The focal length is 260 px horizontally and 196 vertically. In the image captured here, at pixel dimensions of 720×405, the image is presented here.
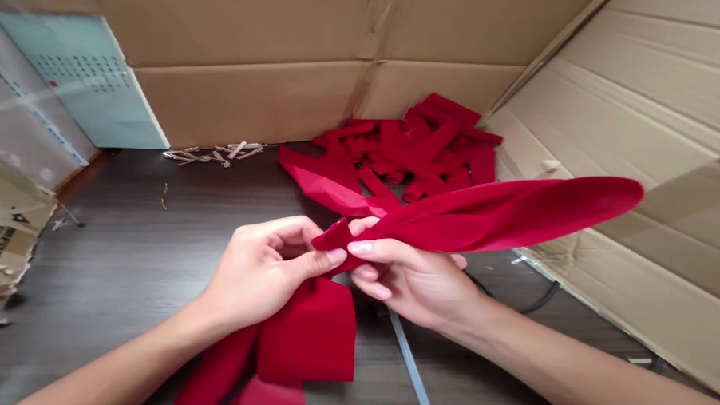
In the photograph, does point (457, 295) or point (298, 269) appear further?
point (457, 295)

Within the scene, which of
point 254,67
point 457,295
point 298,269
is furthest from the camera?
point 254,67

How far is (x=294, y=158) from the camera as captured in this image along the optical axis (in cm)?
46.0

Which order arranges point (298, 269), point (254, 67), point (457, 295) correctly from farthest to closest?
point (254, 67) → point (457, 295) → point (298, 269)

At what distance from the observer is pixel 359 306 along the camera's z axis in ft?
0.81

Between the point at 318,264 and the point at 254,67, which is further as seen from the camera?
the point at 254,67

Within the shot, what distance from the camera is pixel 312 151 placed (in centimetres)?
50.1

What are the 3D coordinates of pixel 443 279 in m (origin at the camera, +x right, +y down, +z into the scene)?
(0.052, 0.068, 0.188)

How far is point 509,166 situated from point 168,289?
0.53 m

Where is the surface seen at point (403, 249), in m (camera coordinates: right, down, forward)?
(0.027, 0.042, 0.185)

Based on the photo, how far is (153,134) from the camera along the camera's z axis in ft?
1.25

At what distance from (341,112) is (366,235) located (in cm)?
40.2

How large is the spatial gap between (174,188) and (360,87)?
0.38m

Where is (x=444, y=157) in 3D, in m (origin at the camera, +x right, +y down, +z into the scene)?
(0.128, -0.094, 0.495)

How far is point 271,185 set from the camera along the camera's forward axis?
39.8 centimetres

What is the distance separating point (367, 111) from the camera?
0.54 metres

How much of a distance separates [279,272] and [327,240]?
41 millimetres

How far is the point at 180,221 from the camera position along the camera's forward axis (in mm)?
283

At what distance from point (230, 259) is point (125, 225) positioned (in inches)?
9.42

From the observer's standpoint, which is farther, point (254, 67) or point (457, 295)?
point (254, 67)

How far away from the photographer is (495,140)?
524 millimetres

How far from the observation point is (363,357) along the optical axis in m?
0.22

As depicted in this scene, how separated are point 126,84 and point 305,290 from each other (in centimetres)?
45.3
